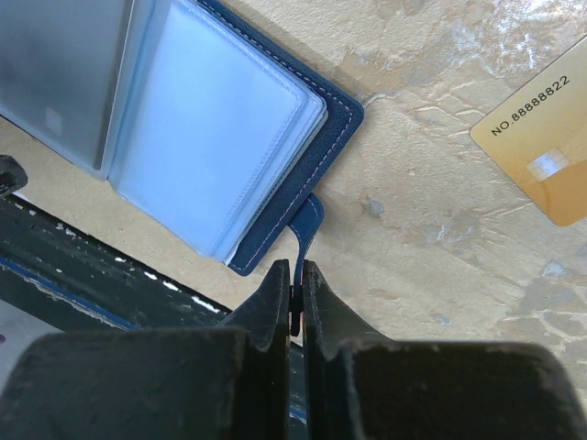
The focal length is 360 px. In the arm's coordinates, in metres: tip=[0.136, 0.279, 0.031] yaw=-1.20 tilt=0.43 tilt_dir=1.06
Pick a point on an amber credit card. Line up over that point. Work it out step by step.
Amber credit card: at (535, 135)
Where the gripper would land: (312, 238)
Error right in the image ≈ 0.077 m
Error up in the image ≈ 0.057 m
Image right, in the arm's axes = (cos(yaw), sin(yaw)) = (cos(-1.20), sin(-1.20)) = (0.362, -0.932)
Image up, in the arm's axes = (-sin(yaw), cos(yaw)) = (0.932, 0.362)
Move = error right · image right + error up · image up = 0.077 · (0.362, -0.932) + 0.057 · (0.932, 0.362) = (0.081, -0.051) m
Target = tip + move = (0.136, 0.279) + (0.081, -0.051) = (0.217, 0.228) m
Length of the move = √(0.081² + (-0.051)²) = 0.096 m
Lined up before moving (within 0.02 m)? 0.096 ≥ 0.02, so no
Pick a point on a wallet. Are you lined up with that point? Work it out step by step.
Wallet: at (166, 96)
Where the gripper would land: (312, 238)
Error right in the image ≈ -0.053 m
Error up in the image ≈ 0.063 m
Image right, in the arm's axes = (cos(yaw), sin(yaw)) = (cos(-1.20), sin(-1.20)) = (0.362, -0.932)
Image up, in the arm's axes = (-sin(yaw), cos(yaw)) = (0.932, 0.362)
Move = error right · image right + error up · image up = -0.053 · (0.362, -0.932) + 0.063 · (0.932, 0.362) = (0.040, 0.072) m
Target = tip + move = (0.136, 0.279) + (0.040, 0.072) = (0.176, 0.351) m
Length of the move = √(0.040² + 0.072²) = 0.082 m
Lined up (within 0.02 m)? 0.082 ≥ 0.02, so no
